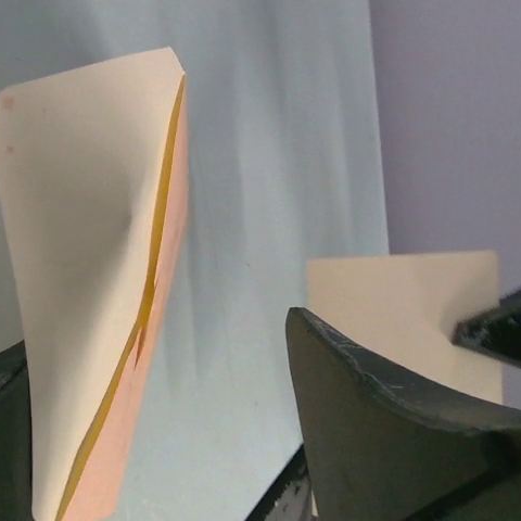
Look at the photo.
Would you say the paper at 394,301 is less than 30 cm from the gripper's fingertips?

Yep.

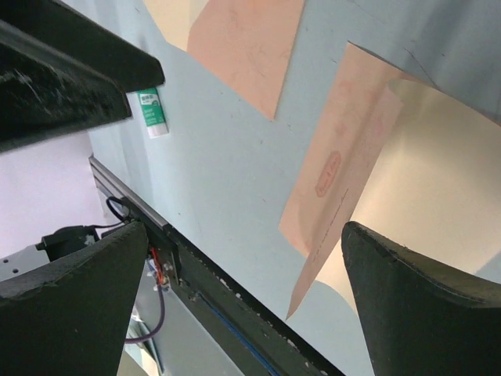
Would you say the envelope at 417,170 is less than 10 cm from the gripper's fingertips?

Yep.

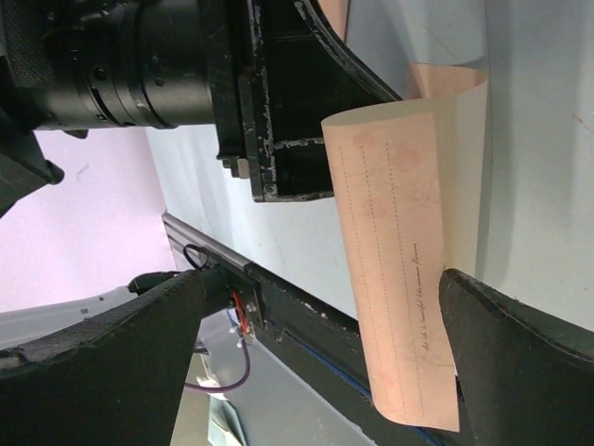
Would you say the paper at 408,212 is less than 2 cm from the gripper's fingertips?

Nope.

